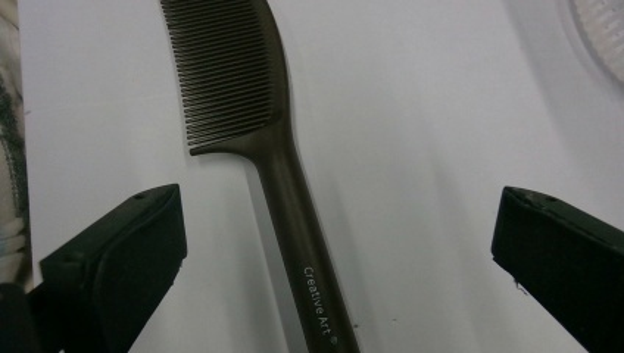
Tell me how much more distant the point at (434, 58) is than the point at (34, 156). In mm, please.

42 mm

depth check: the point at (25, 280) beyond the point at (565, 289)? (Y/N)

Y

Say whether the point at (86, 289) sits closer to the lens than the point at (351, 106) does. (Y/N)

Y

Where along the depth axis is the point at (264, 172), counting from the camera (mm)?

137 mm

